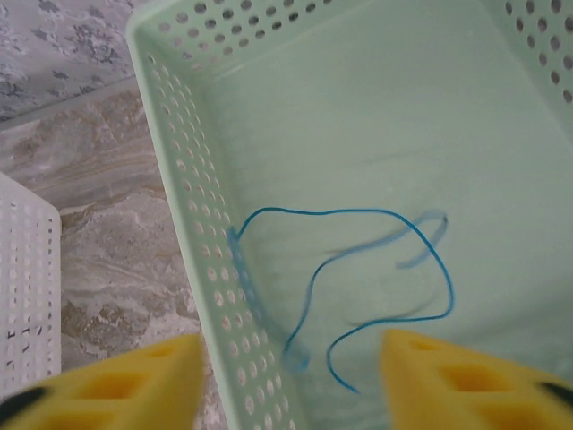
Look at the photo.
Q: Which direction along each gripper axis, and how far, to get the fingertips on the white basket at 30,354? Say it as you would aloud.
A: left by nineteen centimetres, down by thirteen centimetres and forward by twelve centimetres
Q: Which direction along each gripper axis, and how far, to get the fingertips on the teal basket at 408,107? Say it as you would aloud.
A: right by nine centimetres, up by three centimetres and forward by twenty centimetres
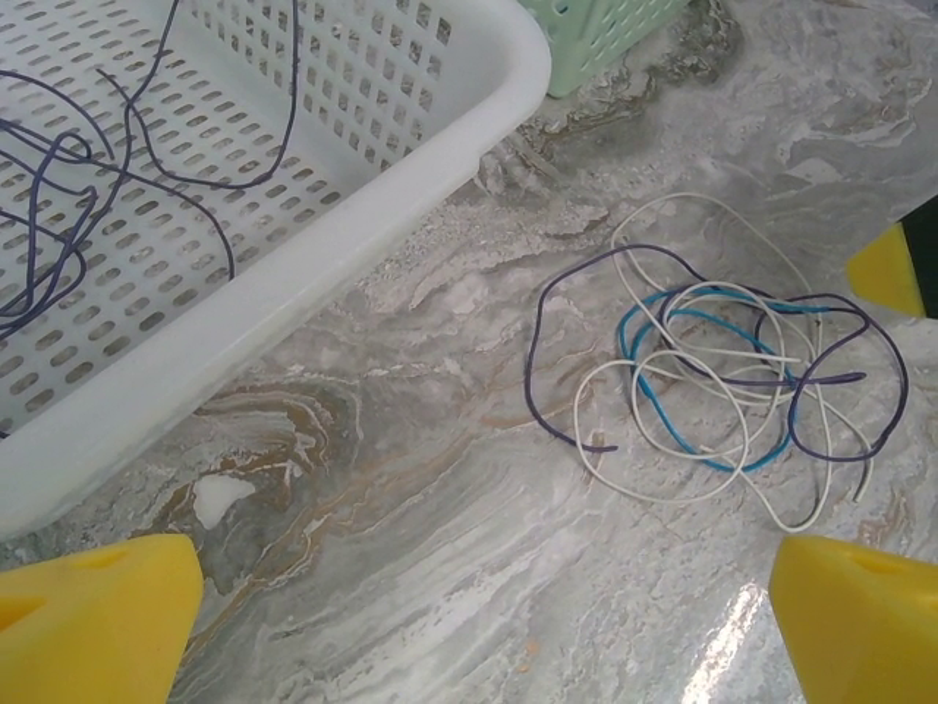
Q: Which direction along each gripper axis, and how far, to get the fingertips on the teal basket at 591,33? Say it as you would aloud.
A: right by five centimetres, up by nine centimetres and forward by twenty-six centimetres
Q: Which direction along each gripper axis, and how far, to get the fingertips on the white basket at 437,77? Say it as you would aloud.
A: left by two centimetres, up by seven centimetres and forward by seventeen centimetres
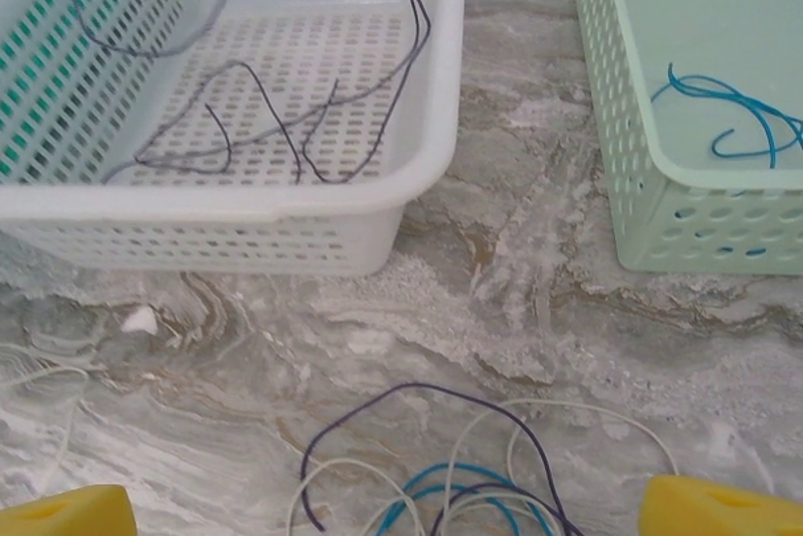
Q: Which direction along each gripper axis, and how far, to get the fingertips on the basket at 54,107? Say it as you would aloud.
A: left by twenty centimetres, up by five centimetres and forward by twenty-seven centimetres
